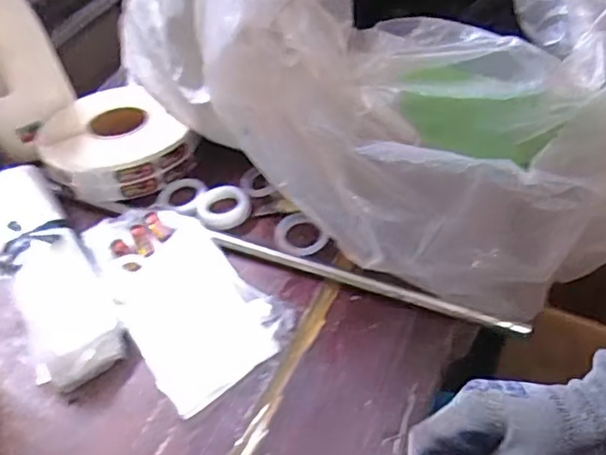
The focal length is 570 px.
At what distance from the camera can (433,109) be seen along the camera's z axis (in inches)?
18.55

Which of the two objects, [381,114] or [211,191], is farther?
[211,191]

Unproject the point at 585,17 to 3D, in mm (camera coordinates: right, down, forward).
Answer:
(276, -205, 543)

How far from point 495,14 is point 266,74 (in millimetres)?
393

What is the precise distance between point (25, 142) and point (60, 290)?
0.917 ft

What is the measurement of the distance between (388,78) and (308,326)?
0.789 feet

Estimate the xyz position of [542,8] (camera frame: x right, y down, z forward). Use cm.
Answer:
(25.0, -22.9, 58.1)

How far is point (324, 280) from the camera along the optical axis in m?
0.574

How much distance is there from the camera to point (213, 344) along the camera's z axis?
21.04 inches

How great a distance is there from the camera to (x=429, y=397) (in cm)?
48.2

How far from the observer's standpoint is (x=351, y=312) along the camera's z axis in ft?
1.804

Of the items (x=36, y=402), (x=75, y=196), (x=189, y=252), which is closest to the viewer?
(x=36, y=402)

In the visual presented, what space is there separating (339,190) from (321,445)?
206mm

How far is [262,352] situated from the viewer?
527 mm

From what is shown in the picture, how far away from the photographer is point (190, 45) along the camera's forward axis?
566 mm

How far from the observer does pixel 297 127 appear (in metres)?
0.472

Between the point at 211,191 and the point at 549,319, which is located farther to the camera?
the point at 549,319

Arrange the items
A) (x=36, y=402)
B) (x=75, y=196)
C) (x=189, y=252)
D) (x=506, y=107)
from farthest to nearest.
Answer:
(x=75, y=196)
(x=189, y=252)
(x=36, y=402)
(x=506, y=107)

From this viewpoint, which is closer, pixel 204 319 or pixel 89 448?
pixel 89 448

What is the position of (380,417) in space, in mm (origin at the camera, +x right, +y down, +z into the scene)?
(64, 157, 478)

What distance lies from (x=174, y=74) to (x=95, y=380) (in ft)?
1.035

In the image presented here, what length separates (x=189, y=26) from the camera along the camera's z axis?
22.19 inches

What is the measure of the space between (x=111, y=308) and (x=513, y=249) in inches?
15.45
